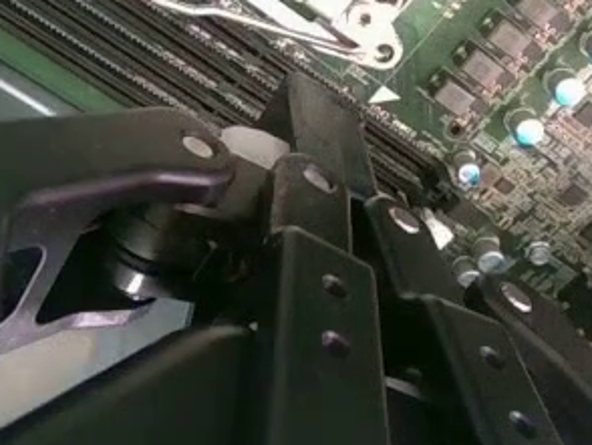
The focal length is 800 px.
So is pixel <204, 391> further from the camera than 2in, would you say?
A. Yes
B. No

A

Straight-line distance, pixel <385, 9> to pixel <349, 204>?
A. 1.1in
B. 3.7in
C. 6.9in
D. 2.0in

B

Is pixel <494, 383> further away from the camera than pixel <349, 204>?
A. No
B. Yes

A

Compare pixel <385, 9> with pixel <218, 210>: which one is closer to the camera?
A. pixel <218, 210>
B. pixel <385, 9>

A

